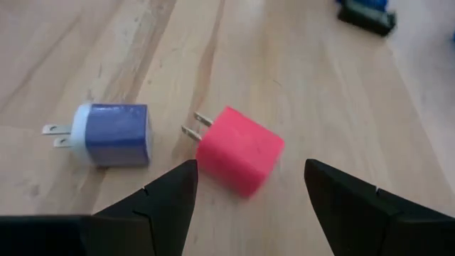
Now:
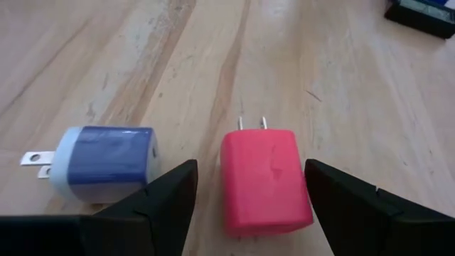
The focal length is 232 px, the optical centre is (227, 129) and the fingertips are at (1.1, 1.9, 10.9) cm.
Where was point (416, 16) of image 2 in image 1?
[360, 17]
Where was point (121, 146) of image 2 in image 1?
[125, 119]
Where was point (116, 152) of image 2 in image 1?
[121, 123]
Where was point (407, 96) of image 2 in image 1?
[352, 83]
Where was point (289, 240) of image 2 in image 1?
[258, 200]
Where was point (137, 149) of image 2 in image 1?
[137, 121]
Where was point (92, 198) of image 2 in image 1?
[104, 160]
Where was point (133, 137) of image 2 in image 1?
[133, 112]
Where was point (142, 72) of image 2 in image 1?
[132, 63]
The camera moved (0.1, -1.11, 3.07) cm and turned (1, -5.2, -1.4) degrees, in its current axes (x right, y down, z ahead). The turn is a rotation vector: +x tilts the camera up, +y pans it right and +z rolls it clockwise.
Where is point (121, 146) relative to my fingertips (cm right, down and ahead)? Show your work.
In image 1: (125, 119)
Lens distortion: small
Without the rotation = (125, 119) rotated by (-1, 5.2, 1.4) degrees = (149, 121)
Shift in x = 149 - 121 = 28 px
Pixels from centre = 149 - 227 = -78 px
Depth = (focal length · move right - pixels from centre · move ahead) / shift = (232 · 0.1 - (-78) · 3.07) / 28 = (23.2 - (-239.46)) / 28 = 262.66 / 28 = 9.4 cm
Right of the camera = (x - centre x) · depth / focal length = (121 - 227) · 9.4 / 232 = -4.3 cm
Down from the camera = (y - centre y) · depth / focal length = (146 - 129) · 9.4 / 232 = 0.7 cm
Offset = (right, down, depth) - fingertips = (-4.3, 0.7, 9.4) - (1.1, 1.9, 10.9) = (-5.4, -1.2, -1.5) cm
Is that point where the fingertips would close? no
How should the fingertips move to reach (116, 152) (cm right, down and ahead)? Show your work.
In image 1: (121, 123)
Lens distortion: small
Without the rotation = (121, 123) rotated by (-1, 5.2, 1.4) degrees = (146, 125)
Shift in x = 146 - 116 = 30 px
Pixels from centre = 146 - 227 = -81 px
Depth = (focal length · move right - pixels from centre · move ahead) / shift = (232 · 0.1 - (-81) · 3.07) / 30 = (23.2 - (-248.67)) / 30 = 271.87 / 30 = 9.1 cm
Right of the camera = (x - centre x) · depth / focal length = (116 - 227) · 9.1 / 232 = -4.4 cm
Down from the camera = (y - centre y) · depth / focal length = (152 - 129) · 9.1 / 232 = 0.9 cm
Offset = (right, down, depth) - fingertips = (-4.4, 0.9, 9.1) - (1.1, 1.9, 10.9) = (-5.5, -1.0, -1.8) cm
Is that point where the fingertips would close? no
